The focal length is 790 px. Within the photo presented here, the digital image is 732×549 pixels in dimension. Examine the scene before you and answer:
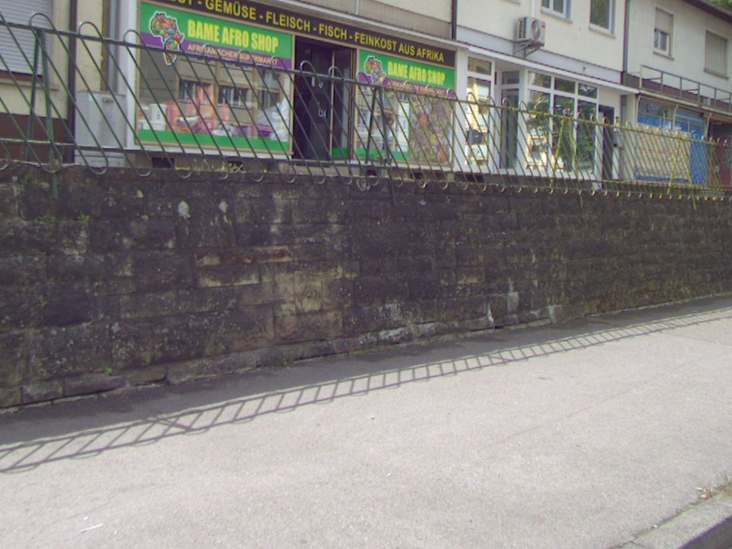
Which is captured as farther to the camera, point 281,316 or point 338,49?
point 338,49

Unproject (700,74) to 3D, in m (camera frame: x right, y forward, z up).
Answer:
(11.05, 27.53, 6.46)

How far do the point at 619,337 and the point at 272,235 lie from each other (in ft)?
13.2

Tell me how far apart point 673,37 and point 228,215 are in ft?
77.9

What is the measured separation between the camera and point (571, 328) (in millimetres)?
8749

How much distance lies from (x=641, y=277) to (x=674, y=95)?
1562cm

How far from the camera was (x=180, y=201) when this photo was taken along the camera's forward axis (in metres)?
5.59

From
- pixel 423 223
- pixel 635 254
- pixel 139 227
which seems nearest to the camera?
pixel 139 227

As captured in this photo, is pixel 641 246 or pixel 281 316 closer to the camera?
pixel 281 316

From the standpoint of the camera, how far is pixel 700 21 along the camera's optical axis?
27.3 meters

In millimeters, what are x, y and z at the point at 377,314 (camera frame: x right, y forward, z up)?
(79, 7030, -331)

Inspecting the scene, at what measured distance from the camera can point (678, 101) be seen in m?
25.5

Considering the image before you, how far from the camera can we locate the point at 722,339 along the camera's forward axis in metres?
8.61

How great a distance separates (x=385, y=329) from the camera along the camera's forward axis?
23.4ft

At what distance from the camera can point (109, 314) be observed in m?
5.13

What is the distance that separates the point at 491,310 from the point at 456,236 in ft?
2.84

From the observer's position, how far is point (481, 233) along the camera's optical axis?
8401 mm

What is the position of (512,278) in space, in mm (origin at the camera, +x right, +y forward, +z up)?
(1529, 8702, -32)

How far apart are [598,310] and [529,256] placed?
5.29 ft

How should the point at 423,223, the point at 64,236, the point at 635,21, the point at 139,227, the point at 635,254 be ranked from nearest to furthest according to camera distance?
the point at 64,236 → the point at 139,227 → the point at 423,223 → the point at 635,254 → the point at 635,21

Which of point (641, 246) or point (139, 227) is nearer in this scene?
point (139, 227)

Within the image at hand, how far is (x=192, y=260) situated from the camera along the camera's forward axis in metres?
5.64

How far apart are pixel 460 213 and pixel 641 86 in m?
16.8
